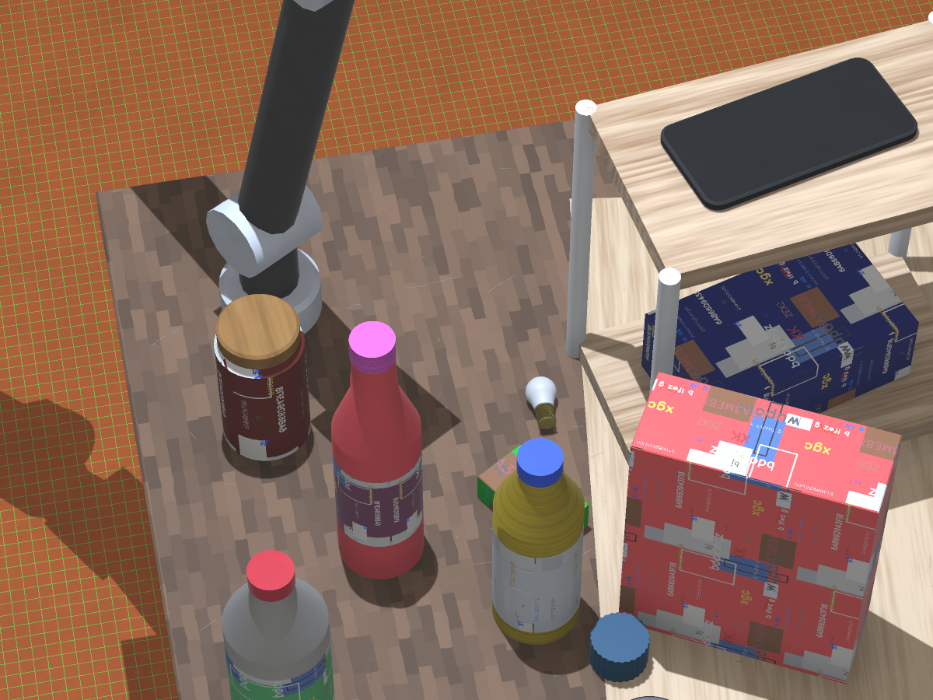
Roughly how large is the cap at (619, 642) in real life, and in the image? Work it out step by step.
True size ≈ 4.6 cm
Endpoints: (617, 681), (621, 613)
Apparent size = √((621 - 617)² + (681 - 613)²) = 68 px
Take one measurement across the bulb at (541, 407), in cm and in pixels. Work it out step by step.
True size ≈ 3.8 cm
Endpoints: (541, 376), (541, 428)
Apparent size = 428 - 376 = 52 px
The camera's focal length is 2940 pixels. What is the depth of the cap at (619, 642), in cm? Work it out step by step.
Distance from the camera = focal length · true size / apparent size = 2940 · 4.6 / 68 = 198.9 cm
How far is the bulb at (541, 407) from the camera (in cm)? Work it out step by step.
Distance from the camera = focal length · true size / apparent size = 2940 · 3.8 / 52 = 214.8 cm
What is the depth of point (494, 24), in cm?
331.8
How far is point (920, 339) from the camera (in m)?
2.15
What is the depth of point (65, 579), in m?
2.86
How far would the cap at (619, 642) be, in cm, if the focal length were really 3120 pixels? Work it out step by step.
Distance from the camera = focal length · true size / apparent size = 3120 · 4.6 / 68 = 211.1 cm
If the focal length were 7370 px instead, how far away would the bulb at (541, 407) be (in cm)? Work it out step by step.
Distance from the camera = focal length · true size / apparent size = 7370 · 3.8 / 52 = 538.6 cm
